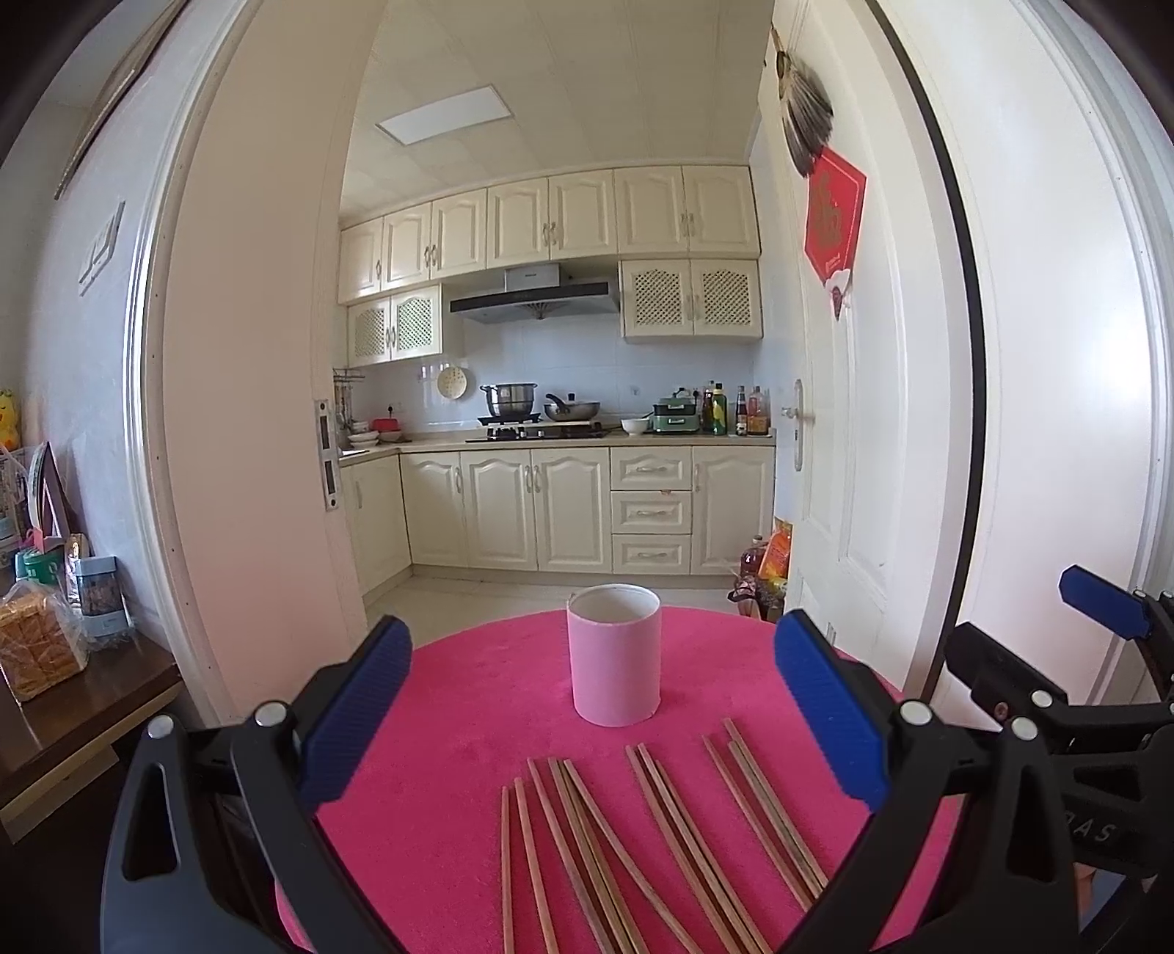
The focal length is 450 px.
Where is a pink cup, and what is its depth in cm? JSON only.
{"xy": [613, 654], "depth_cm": 34.9}
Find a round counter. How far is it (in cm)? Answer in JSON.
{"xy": [469, 704], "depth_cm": 39.6}
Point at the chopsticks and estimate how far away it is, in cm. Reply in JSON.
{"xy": [671, 833], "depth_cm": 23.7}
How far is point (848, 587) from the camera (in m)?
0.767
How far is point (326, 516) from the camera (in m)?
0.514
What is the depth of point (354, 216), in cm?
230.7
